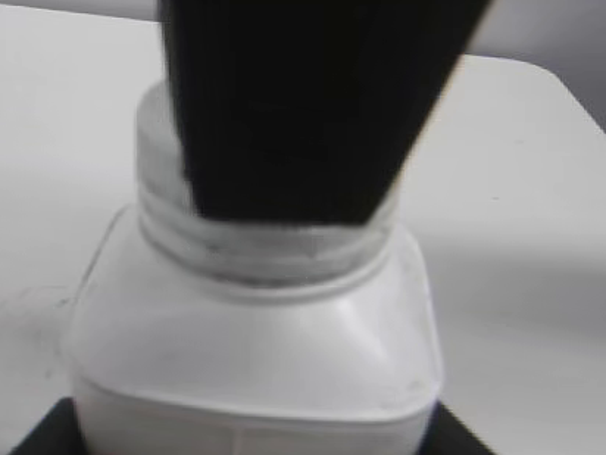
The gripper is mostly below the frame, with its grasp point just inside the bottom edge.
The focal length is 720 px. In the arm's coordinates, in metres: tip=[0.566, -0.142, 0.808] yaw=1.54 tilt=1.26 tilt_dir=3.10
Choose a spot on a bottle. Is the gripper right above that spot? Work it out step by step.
Bottle: at (252, 410)
Where the gripper would land: (246, 453)
Gap right in the image ≈ -0.001 m
Gap up in the image ≈ -0.010 m, ignoring height (the point only appears above the landing spot because of the viewpoint)
Image right, in the arm's axes = (cos(yaw), sin(yaw)) = (cos(1.54), sin(1.54)) = (0.031, 1.000)
Image up, in the arm's axes = (-sin(yaw), cos(yaw)) = (-1.000, 0.031)
Move = gap right × image right + gap up × image up = -0.001 × (0.031, 1.000) + (-0.010) × (-1.000, 0.031) = (0.010, -0.001) m
Target = tip + move = (0.566, -0.142) + (0.010, -0.001) = (0.576, -0.143) m
Length of the move = √(0.010² + (-0.001)²) = 0.010 m
Lined up (within 0.02 m)? 0.010 < 0.02, so yes
